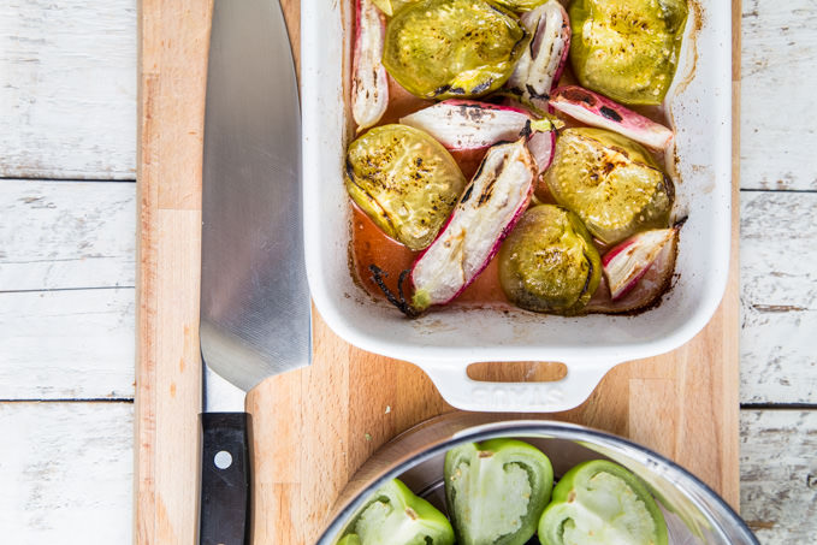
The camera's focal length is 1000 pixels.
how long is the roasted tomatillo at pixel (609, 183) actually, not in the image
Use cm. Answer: Around 6.1cm, longest side.
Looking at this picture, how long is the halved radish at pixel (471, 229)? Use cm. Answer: Roughly 9.1cm.
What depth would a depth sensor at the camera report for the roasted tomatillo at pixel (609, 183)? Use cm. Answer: 44.9cm from the camera.
